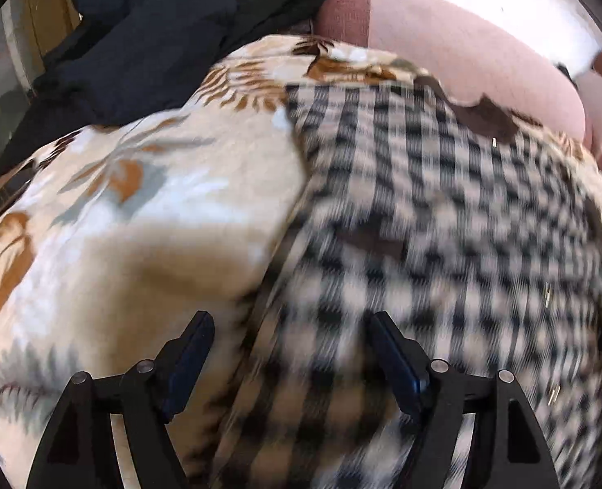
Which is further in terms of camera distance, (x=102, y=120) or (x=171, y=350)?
(x=102, y=120)

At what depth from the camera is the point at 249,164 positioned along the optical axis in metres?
0.175

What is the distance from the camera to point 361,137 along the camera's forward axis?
0.582 feet

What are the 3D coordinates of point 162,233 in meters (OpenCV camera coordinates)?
(-0.078, -0.007, 0.128)

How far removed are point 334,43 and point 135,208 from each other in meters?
0.368

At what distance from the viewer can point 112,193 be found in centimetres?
13.2

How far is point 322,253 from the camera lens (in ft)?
0.423

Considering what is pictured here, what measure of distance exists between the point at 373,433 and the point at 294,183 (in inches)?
6.14

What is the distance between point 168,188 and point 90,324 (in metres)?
0.100

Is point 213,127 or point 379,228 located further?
point 213,127

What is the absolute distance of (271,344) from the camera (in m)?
0.106

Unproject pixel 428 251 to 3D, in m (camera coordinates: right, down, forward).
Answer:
(0.076, 0.004, 0.137)

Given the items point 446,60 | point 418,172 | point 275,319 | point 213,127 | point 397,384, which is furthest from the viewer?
point 446,60

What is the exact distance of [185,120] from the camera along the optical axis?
199mm

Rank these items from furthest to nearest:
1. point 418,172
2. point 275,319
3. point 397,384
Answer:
point 418,172, point 275,319, point 397,384

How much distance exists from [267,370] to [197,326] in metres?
0.036

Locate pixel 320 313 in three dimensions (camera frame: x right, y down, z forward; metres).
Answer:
(0.009, 0.032, 0.112)

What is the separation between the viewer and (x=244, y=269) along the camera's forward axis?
0.132 meters

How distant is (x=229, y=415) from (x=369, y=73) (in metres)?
0.430

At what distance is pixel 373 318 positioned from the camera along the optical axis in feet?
0.348

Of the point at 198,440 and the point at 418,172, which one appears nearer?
the point at 198,440

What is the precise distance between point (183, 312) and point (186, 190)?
0.083 m

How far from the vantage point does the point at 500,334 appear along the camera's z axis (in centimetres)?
11.0
